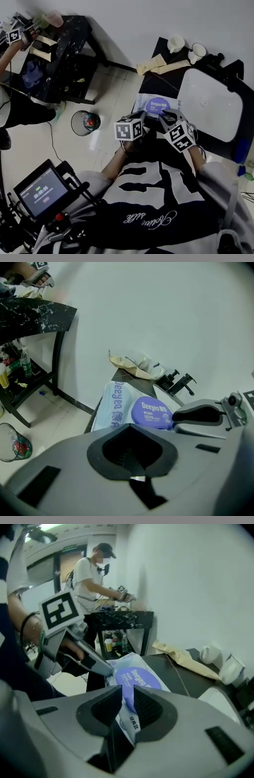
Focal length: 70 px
### Who's farther from the camera here, the lid at pixel column 137, row 678 or the point at column 151, row 667?
A: the lid at pixel column 137, row 678
B: the point at column 151, row 667
B

### the point at column 102, row 663 vs the point at column 173, row 606, which is further away
A: the point at column 173, row 606
B: the point at column 102, row 663
A

### is the point at column 181, row 618 more distant from the lens than the point at column 143, row 611
A: Yes
B: No
B

### Is the point at column 104, row 636 set back farther from the camera than the point at column 69, row 632?
A: No
B: Yes
B

### What's the distance between the lid at pixel column 137, row 678 and the point at column 143, row 611?
A: 553 mm
B: 298 mm
A

